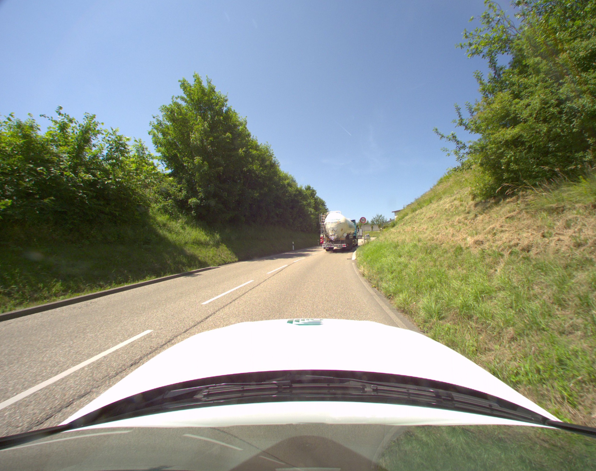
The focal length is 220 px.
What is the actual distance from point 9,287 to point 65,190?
3.84 meters

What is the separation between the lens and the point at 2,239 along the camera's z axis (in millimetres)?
6343

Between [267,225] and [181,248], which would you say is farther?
[267,225]

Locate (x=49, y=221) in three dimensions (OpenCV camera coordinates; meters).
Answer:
(-8.87, -0.44, 7.84)

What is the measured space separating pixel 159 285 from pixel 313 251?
17.9 meters

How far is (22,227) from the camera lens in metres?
7.03

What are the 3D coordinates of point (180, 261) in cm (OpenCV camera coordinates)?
(-612, 134, 1118)

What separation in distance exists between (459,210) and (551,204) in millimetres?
3485

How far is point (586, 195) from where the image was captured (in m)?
3.47

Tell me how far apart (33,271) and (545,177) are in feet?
41.9

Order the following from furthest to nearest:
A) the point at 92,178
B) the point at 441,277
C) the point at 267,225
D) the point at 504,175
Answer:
1. the point at 267,225
2. the point at 92,178
3. the point at 504,175
4. the point at 441,277

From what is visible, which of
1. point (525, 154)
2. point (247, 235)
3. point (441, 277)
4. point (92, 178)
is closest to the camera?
point (441, 277)

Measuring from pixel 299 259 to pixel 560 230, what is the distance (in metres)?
12.6

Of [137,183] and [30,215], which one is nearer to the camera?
[30,215]

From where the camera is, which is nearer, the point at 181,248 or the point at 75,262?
the point at 75,262

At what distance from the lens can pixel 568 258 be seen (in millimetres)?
2820

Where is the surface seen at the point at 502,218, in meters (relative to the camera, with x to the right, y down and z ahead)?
(4.29, -0.33, 4.77)

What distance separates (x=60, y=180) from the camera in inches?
301

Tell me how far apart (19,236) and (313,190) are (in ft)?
161

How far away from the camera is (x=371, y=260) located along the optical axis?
951 centimetres

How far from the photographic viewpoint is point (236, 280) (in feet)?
27.1

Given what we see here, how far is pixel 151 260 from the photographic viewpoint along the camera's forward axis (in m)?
9.88

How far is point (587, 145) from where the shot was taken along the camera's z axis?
4.08 meters
